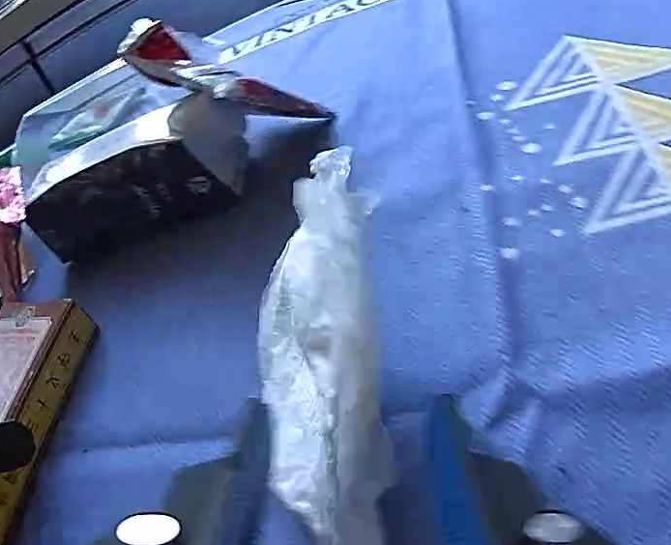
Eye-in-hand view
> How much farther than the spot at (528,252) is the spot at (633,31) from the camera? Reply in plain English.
Roughly 5.7 cm.
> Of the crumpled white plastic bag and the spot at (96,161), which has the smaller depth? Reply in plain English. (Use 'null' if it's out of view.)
Going with the crumpled white plastic bag.
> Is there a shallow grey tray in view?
No
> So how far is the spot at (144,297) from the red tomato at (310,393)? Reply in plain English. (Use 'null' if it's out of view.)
null
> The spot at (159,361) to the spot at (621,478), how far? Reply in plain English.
My estimate is 18.0 cm.
